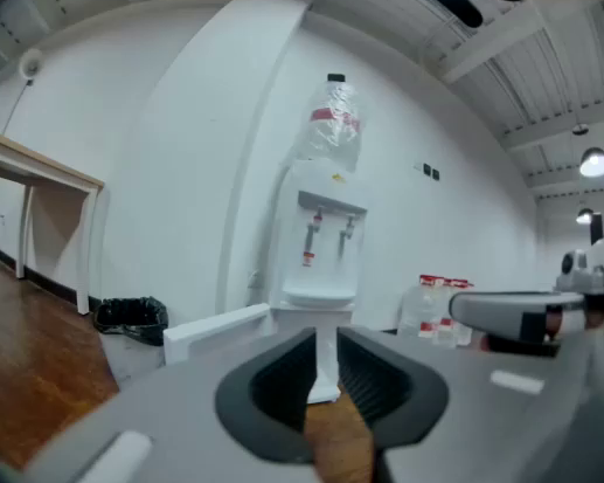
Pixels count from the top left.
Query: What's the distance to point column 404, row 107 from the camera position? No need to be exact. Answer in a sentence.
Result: The camera sees point column 404, row 107 at a depth of 1105 millimetres.
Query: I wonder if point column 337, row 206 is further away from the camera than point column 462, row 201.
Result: no
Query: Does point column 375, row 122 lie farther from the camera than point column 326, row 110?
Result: yes
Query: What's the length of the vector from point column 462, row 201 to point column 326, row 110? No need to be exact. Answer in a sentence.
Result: Point column 462, row 201 and point column 326, row 110 are 1583 millimetres apart.
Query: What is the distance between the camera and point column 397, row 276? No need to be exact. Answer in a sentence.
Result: Judging by eye, point column 397, row 276 is 1039 millimetres from the camera.
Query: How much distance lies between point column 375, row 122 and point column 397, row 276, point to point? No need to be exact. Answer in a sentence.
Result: A string stretched from point column 375, row 122 to point column 397, row 276 would measure 1078 millimetres.
